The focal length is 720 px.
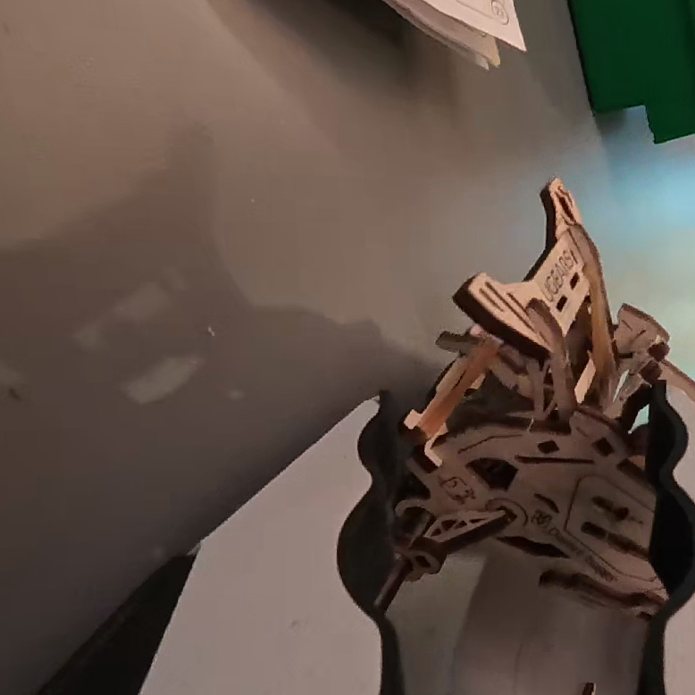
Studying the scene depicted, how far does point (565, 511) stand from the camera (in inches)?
5.37

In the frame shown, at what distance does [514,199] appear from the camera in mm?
253

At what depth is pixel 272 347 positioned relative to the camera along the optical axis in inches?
5.79

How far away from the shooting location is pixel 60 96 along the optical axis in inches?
4.88

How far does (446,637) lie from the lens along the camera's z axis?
17.6cm

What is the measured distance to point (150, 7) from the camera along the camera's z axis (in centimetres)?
14.1

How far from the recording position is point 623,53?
32.2cm

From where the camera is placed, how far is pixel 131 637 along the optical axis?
84mm
